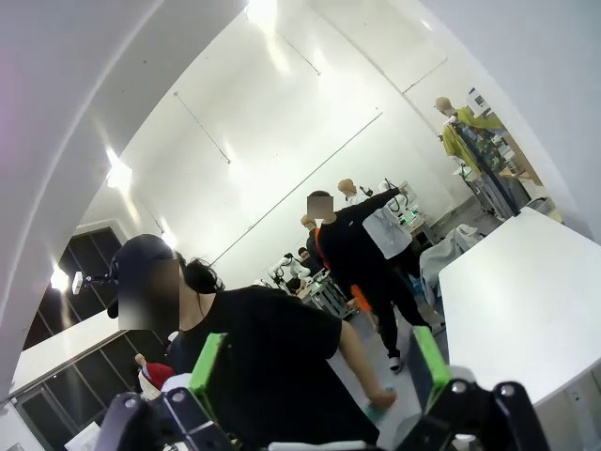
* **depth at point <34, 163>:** 149.2 cm
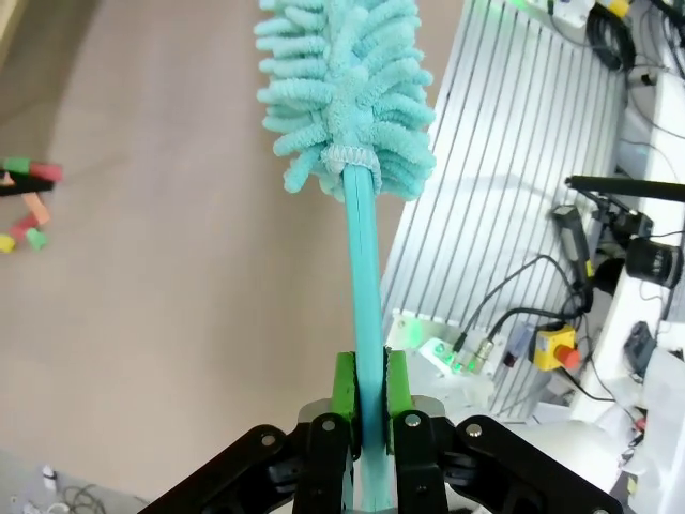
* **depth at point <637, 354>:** 62.8 cm
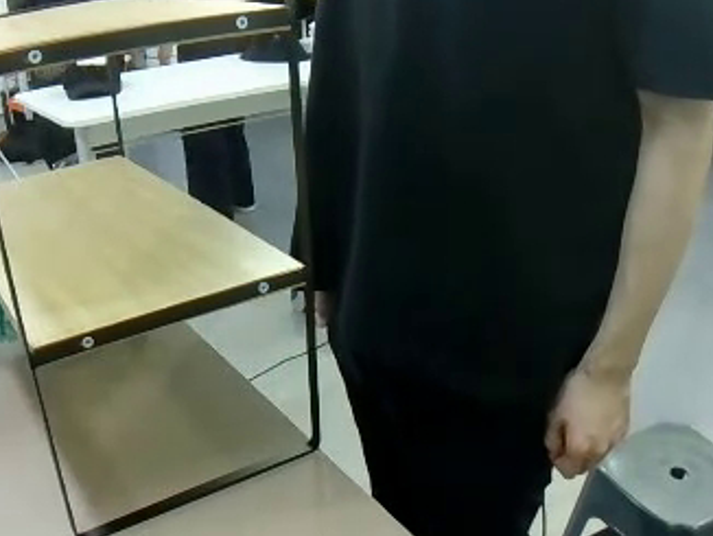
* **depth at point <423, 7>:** 59.3 cm
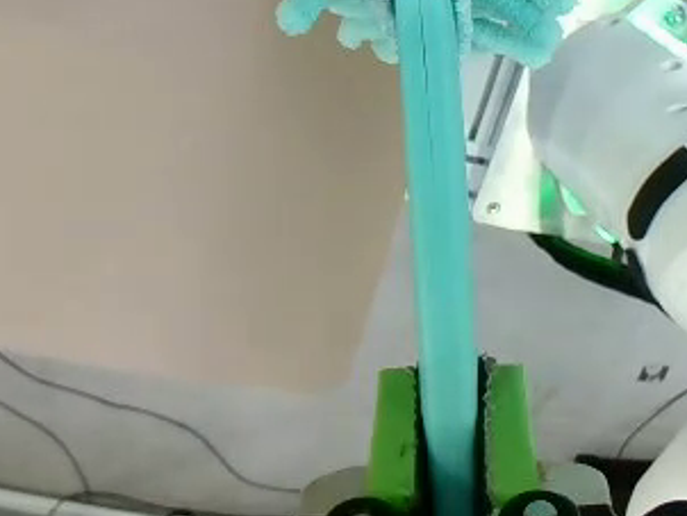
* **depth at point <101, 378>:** 168.4 cm
